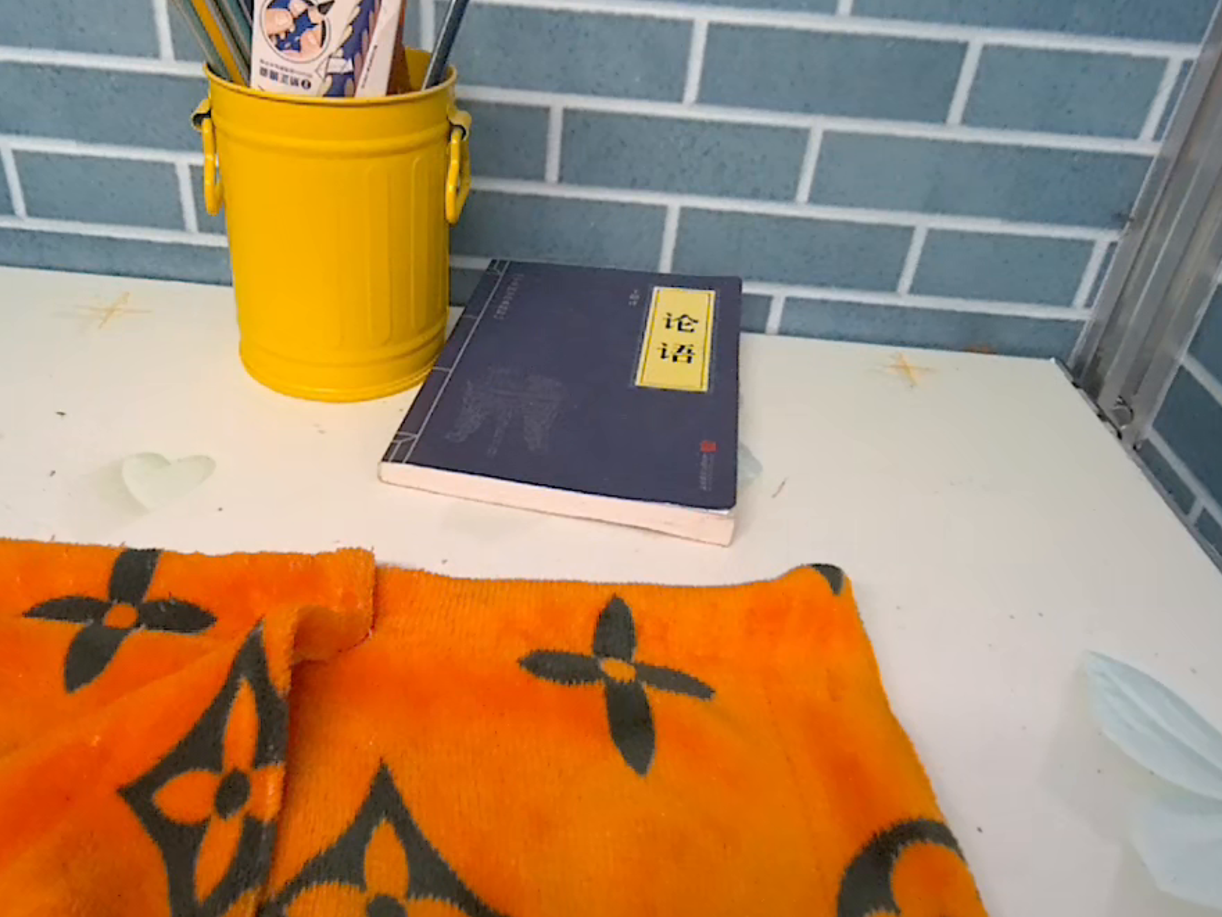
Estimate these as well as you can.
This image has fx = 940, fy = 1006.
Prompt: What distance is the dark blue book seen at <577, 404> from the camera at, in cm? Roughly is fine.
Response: 39

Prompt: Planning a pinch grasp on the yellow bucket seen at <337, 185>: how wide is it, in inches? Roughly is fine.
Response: 3

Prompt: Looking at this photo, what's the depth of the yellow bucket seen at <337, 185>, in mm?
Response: 354

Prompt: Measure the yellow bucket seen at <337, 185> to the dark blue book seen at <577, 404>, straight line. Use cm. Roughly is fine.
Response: 12

